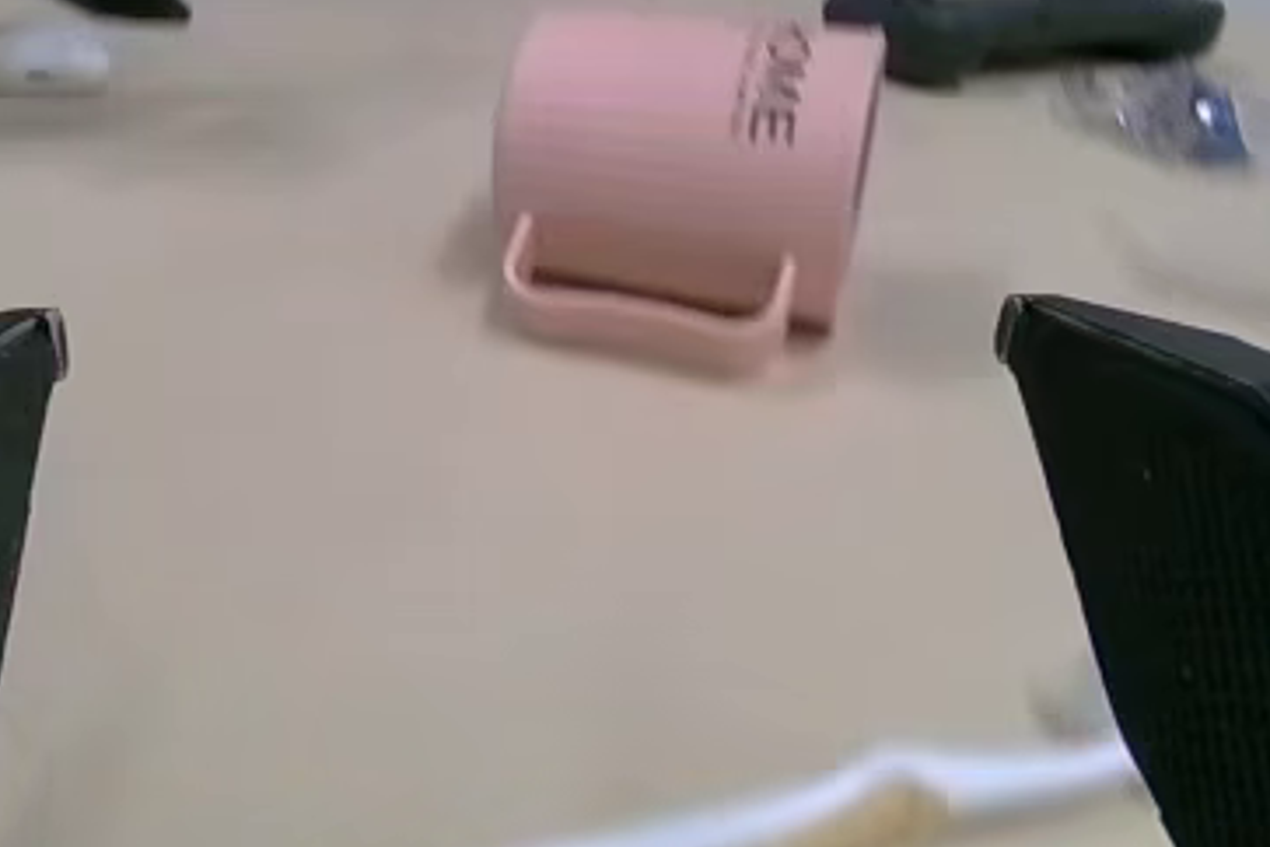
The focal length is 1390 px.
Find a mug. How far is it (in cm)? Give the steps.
Location: (683, 159)
Edge pixels: (496, 160), (860, 210)
Size in the image = √((860 - 496)² + (210 - 160)²) = 367 px
Physical size ≈ 9.2 cm
Depth = focal length · physical size / size in the image = 1390 · 9.2 / 367 = 34.8 cm
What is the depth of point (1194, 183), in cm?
50.8
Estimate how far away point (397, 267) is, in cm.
39.2
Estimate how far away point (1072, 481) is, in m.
0.095
